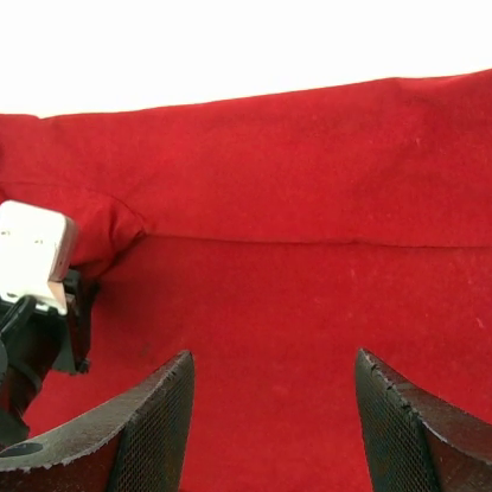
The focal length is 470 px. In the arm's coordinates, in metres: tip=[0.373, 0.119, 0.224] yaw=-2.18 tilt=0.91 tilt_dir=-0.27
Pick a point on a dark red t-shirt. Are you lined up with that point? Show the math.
Dark red t-shirt: pixel (365, 213)
Where the gripper would land if it went straight down: (391, 307)
Gap right in the image ≈ -0.019 m
Gap up in the image ≈ 0.069 m
Image right, in the arm's axes = (cos(yaw), sin(yaw)) = (cos(-2.18), sin(-2.18)) = (-0.572, -0.820)
Image up, in the arm's axes = (-sin(yaw), cos(yaw)) = (0.820, -0.572)
Move = gap right * image right + gap up * image up = -0.019 * (-0.572, -0.820) + 0.069 * (0.820, -0.572) = (0.067, -0.024) m
Goal = tip + move = (0.373, 0.119) + (0.067, -0.024) = (0.440, 0.095) m
Distance to move = sqrt(0.067^2 + (-0.024)^2) = 0.071 m
Lined up (within 0.02 m)? 0.071 >= 0.02, so no
